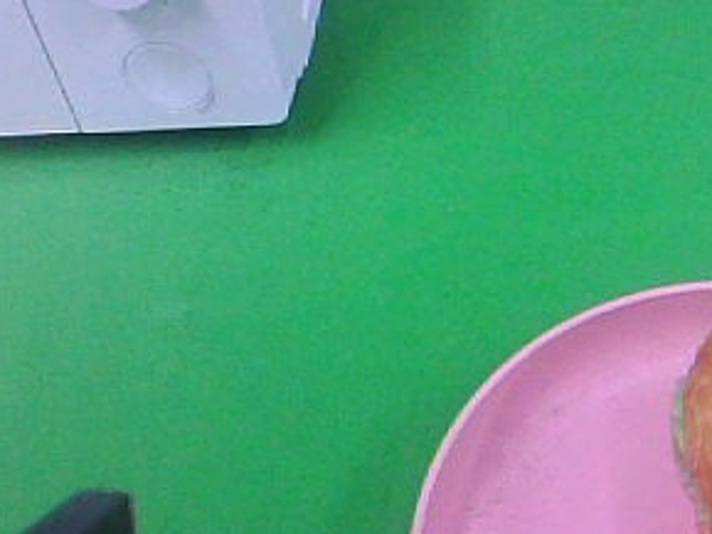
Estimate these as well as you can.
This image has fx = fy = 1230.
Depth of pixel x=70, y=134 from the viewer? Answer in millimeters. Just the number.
594
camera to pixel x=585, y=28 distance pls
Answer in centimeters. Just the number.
56.6
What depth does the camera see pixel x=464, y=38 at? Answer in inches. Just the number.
22.9
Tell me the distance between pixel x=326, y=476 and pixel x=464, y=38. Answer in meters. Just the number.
0.242
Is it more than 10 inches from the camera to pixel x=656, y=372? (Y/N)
Y
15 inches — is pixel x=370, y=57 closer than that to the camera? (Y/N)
N
